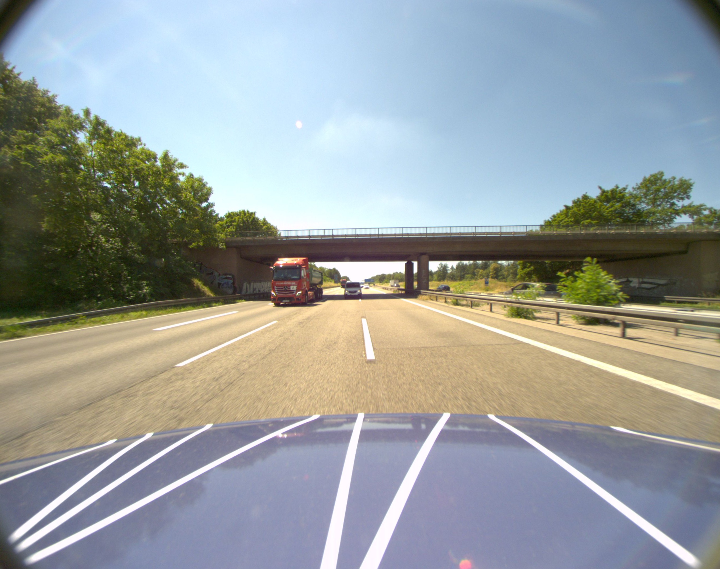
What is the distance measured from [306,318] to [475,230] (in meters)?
20.3

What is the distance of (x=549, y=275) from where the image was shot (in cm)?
5252

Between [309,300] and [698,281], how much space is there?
36.6 m

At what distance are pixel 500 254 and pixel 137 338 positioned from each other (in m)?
36.2

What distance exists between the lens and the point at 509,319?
10171 millimetres

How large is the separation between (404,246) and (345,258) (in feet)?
36.3

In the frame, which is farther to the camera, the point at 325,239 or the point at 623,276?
the point at 623,276

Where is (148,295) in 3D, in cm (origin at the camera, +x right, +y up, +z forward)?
(-1675, -62, 1989)

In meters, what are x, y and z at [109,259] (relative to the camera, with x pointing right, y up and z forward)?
(-16.54, 1.82, 16.57)

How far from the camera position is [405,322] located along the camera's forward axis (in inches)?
413

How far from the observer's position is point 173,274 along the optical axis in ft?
71.8

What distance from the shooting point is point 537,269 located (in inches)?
1894

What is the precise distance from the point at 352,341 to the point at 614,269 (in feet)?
133

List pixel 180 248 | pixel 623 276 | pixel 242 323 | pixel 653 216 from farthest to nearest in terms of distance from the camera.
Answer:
pixel 653 216, pixel 623 276, pixel 180 248, pixel 242 323

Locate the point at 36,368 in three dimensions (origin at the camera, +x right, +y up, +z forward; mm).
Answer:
(-6961, -1743, 5415)

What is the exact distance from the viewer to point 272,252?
96.1 ft

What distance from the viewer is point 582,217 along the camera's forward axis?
42.5 meters

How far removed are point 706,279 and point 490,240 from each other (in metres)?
20.5

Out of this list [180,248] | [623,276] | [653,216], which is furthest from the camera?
[653,216]

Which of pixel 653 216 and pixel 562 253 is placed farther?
pixel 653 216

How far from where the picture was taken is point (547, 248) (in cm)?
2628

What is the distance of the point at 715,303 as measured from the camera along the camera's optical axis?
20.2 meters

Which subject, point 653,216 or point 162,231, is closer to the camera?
point 162,231
